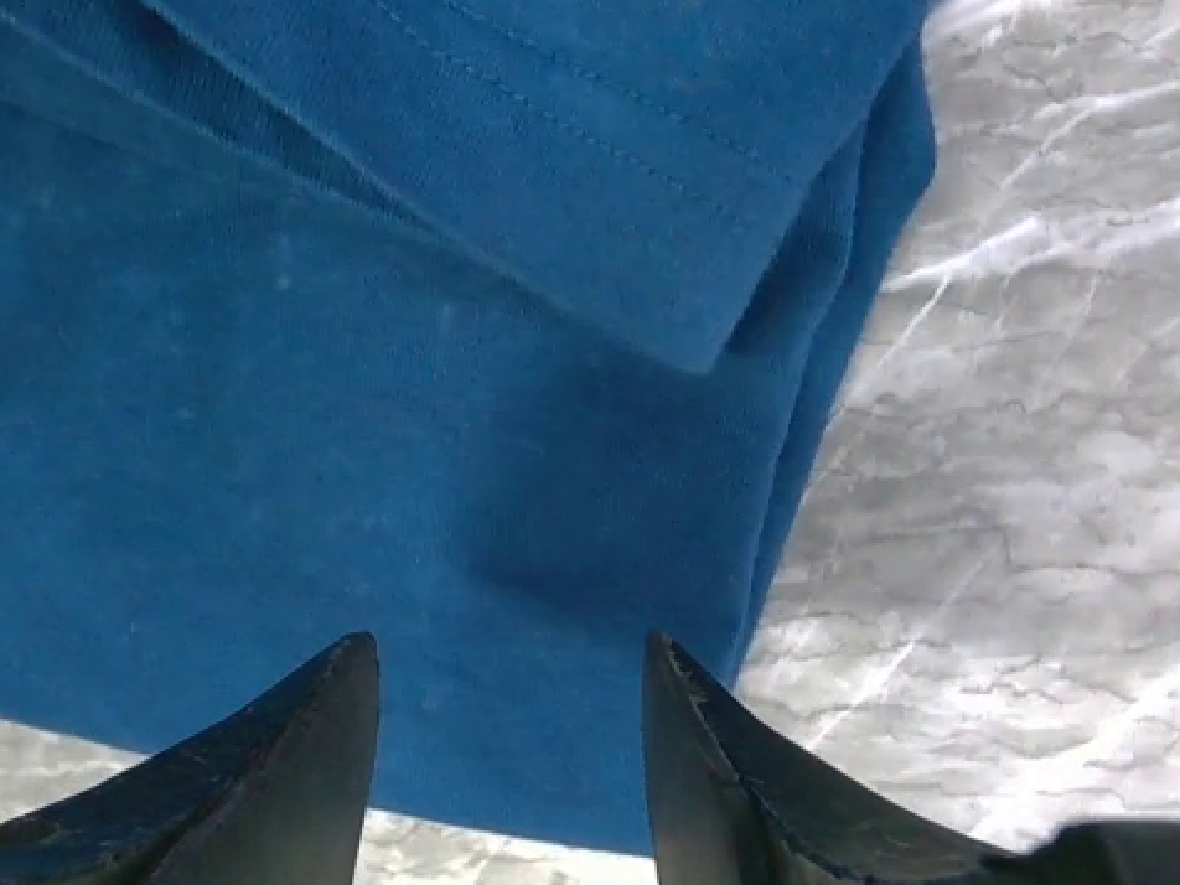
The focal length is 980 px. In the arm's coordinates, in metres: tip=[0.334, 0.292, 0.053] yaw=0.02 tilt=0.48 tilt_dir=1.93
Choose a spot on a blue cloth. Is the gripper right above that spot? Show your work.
Blue cloth: at (214, 308)
Going straight down, the gripper lands at: (536, 584)
Gap right in the picture: about -0.052 m
Gap up in the picture: about 0.047 m
Picture right, in the arm's axes = (cos(yaw), sin(yaw)) = (cos(0.02), sin(0.02)) = (1.000, 0.020)
Picture up, in the arm's axes = (-sin(yaw), cos(yaw)) = (-0.020, 1.000)
Move = gap right * picture right + gap up * picture up = -0.052 * (1.000, 0.020) + 0.047 * (-0.020, 1.000) = (-0.053, 0.046) m
New position = tip + move = (0.334, 0.292) + (-0.053, 0.046) = (0.281, 0.338) m
Length of the move = sqrt((-0.053)^2 + 0.046^2) = 0.070 m
Lined up (within 0.02 m)? 0.070 >= 0.02, so no
